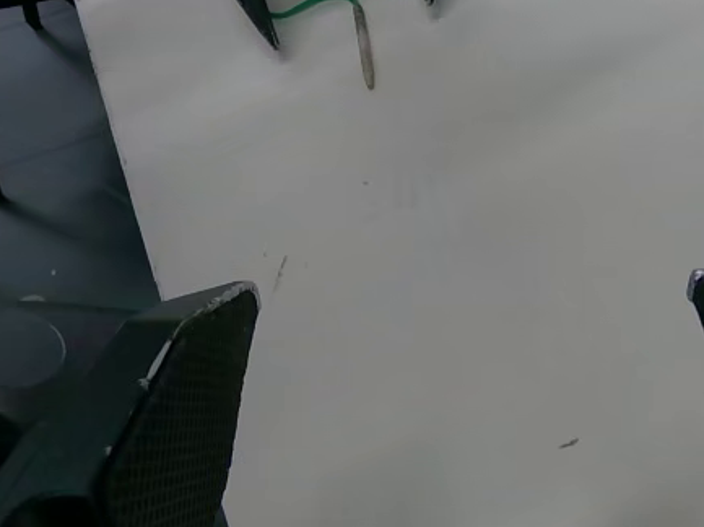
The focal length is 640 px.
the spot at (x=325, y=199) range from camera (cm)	25.1
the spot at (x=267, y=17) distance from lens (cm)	29.1
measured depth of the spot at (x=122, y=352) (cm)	7.1
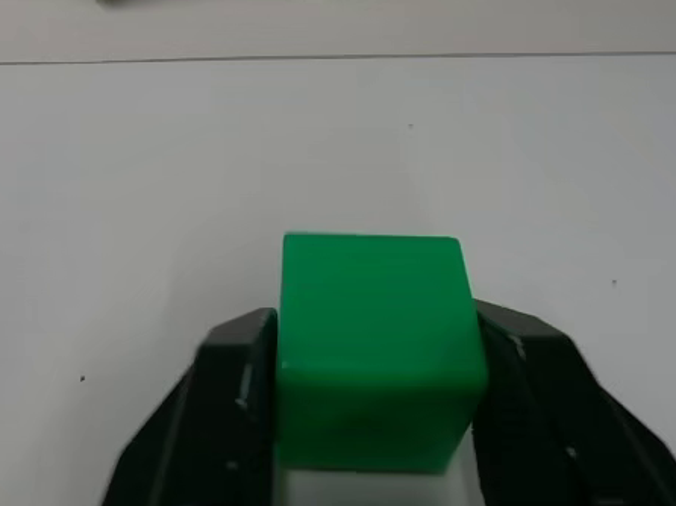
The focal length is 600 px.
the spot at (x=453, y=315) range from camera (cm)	8.3
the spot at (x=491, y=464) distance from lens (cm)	8.0
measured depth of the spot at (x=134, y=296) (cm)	11.4
